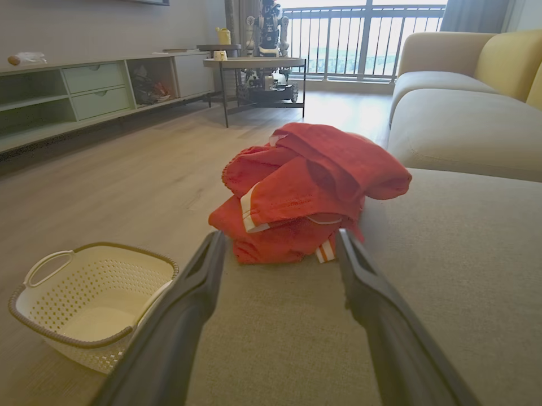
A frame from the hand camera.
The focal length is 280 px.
- camera-to-surface at 270,97 distance: 2.93 metres
- the surface at 46,316 depth beyond the surface at 285,332: 0.38 metres
- depth excess of the surface at 484,55 over the surface at 521,308: 1.90 metres
- camera-to-surface at 191,149 distance: 1.79 metres
- measured depth of the surface at 412,99: 1.27 metres
